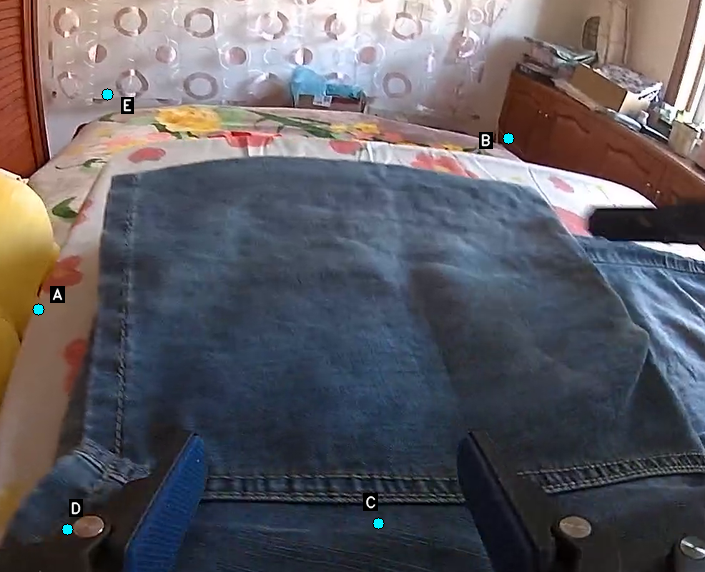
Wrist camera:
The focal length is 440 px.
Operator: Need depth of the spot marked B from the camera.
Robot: 215.0 cm
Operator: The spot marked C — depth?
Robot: 11.4 cm
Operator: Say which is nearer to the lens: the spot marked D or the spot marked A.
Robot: the spot marked D
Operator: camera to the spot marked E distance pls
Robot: 168.0 cm
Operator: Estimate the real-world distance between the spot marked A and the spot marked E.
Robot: 198.3 cm
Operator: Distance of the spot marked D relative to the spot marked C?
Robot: 8.5 cm
